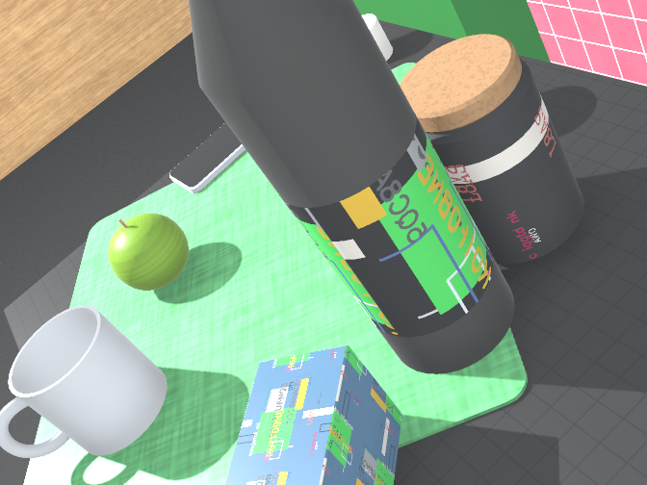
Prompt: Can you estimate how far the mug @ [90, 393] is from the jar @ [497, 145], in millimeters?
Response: 335 mm

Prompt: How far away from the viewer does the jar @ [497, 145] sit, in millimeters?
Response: 467 mm

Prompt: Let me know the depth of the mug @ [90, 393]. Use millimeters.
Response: 578 mm

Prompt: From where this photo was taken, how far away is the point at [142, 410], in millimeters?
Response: 608 mm

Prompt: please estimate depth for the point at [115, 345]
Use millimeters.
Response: 595 mm

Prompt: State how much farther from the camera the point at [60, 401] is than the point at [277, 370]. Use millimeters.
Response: 103 mm

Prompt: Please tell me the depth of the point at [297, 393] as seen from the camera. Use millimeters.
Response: 449 mm

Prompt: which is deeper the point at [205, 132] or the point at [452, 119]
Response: The point at [205, 132]

